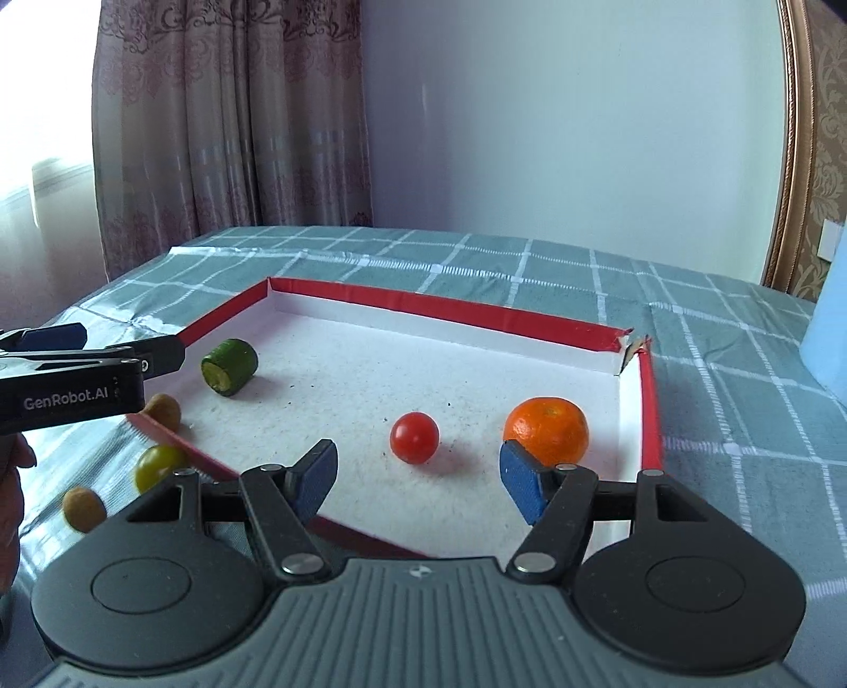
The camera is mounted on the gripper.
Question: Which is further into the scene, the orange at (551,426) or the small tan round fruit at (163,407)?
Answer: small tan round fruit

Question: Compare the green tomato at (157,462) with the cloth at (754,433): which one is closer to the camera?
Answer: green tomato

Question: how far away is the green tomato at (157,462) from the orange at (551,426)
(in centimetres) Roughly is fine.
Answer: 20

